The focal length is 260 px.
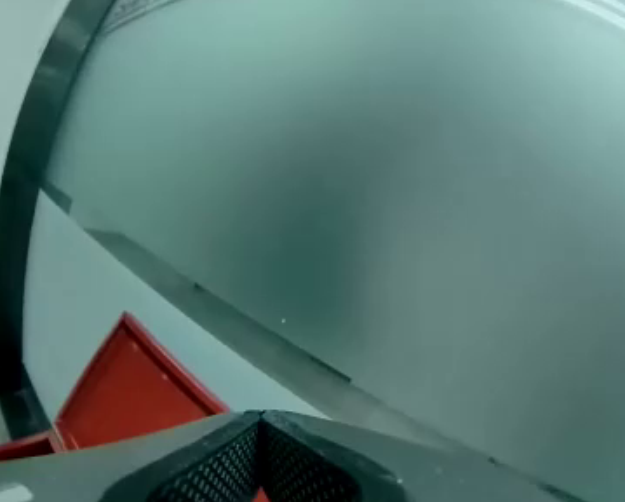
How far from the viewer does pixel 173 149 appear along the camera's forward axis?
304 millimetres

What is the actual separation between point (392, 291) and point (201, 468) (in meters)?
0.184

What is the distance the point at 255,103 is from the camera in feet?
0.874

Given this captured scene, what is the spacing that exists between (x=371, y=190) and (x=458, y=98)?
0.364ft

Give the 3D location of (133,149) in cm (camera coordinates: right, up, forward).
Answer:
(-26.9, 16.8, 33.8)

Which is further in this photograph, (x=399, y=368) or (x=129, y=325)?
(x=129, y=325)

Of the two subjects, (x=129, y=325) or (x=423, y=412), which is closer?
(x=423, y=412)

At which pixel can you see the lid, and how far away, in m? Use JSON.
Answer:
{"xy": [129, 384], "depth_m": 0.245}

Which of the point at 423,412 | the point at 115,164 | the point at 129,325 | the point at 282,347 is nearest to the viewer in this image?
the point at 423,412

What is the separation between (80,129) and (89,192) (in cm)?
19.9

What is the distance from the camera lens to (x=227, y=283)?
10.20 inches

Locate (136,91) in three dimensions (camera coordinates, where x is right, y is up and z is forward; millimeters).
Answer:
(-284, 285, 354)

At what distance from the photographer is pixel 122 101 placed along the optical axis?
1.207 ft

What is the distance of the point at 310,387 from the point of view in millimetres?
221

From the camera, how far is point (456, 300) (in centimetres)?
19.3

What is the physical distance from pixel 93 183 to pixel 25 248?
0.477m

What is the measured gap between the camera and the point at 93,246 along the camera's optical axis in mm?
358

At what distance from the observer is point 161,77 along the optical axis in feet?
1.091
